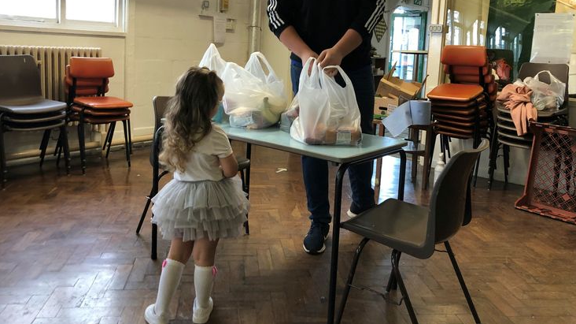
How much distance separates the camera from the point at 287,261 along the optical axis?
8.85 feet

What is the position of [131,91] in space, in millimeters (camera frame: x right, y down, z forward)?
(-1512, -682, 5285)

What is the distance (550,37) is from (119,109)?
3450 millimetres

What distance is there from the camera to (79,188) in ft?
12.7

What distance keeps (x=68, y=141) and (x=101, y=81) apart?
60 cm

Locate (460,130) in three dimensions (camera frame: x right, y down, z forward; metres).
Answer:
(1.28, -0.23, 4.06)

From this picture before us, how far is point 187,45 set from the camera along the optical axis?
5756 millimetres

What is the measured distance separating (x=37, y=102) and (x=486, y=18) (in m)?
3.73

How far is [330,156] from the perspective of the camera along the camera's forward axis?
1895mm

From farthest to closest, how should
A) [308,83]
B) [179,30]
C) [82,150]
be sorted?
[179,30], [82,150], [308,83]

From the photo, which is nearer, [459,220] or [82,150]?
[459,220]

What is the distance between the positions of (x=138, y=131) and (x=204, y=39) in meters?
1.27

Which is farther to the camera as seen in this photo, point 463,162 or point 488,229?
point 488,229

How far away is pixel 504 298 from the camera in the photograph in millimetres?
2390

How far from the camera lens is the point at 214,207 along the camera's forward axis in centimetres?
199

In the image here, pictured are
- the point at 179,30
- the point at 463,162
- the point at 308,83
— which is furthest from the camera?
the point at 179,30

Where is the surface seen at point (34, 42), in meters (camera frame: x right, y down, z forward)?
(-2.06, -0.96, 4.45)

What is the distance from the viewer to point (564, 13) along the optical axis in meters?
4.15

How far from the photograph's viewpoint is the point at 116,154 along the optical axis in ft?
16.5

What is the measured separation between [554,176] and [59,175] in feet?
11.9

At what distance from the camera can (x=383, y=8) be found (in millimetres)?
2613

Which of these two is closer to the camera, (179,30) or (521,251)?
(521,251)

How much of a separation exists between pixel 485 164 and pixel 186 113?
11.1ft
